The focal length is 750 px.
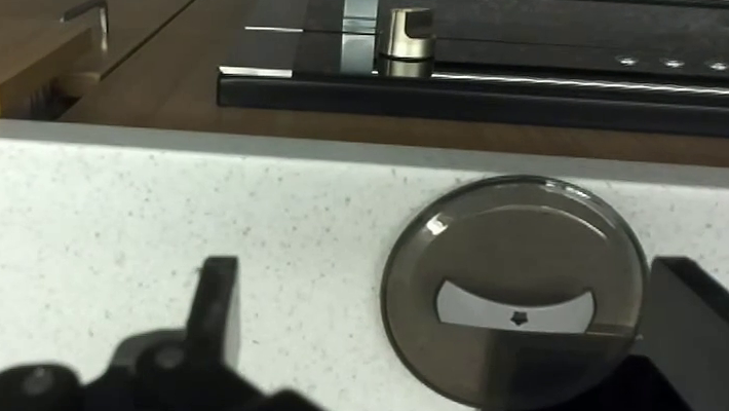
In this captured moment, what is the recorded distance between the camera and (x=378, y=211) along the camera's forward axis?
0.323 metres

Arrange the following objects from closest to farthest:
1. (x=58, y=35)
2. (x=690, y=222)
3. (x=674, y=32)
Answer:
(x=690, y=222), (x=58, y=35), (x=674, y=32)

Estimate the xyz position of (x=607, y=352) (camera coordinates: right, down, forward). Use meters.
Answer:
(0.107, 0.065, 0.347)

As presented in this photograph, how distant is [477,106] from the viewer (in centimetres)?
44.0

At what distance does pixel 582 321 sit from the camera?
0.327 meters

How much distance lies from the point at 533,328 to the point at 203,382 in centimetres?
23.3

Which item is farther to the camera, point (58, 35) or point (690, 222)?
point (58, 35)

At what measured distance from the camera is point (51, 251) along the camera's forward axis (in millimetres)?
325

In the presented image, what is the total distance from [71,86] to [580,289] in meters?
0.341

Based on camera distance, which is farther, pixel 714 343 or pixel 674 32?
pixel 674 32

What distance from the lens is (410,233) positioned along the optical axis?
0.322 m

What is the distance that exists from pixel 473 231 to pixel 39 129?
19.1 cm

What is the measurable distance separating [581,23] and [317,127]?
284 mm

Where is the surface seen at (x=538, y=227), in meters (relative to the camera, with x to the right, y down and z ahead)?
(0.070, 0.009, 0.316)

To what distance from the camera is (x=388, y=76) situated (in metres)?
0.443

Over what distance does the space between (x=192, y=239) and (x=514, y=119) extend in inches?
8.25

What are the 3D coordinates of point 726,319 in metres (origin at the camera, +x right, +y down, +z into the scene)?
(0.062, 0.019, 0.137)

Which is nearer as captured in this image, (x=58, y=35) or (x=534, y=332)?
(x=534, y=332)

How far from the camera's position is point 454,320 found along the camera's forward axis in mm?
327

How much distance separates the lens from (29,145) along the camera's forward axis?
0.996ft

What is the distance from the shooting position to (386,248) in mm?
330

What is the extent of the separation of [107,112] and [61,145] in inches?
4.38

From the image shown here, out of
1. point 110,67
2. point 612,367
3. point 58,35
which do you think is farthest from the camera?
point 110,67
